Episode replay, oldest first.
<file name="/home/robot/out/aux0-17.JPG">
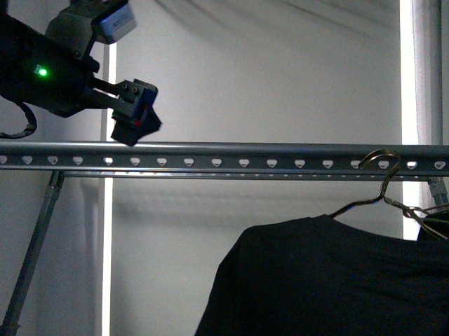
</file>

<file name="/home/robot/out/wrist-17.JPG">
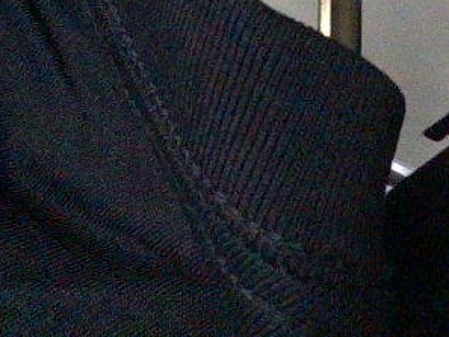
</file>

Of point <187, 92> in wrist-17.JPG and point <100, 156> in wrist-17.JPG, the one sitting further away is point <100, 156> in wrist-17.JPG.
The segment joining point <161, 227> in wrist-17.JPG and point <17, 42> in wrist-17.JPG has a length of 58 mm.
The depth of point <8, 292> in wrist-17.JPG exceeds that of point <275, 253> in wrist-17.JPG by 38 mm.
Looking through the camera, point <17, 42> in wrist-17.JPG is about 127 mm away.
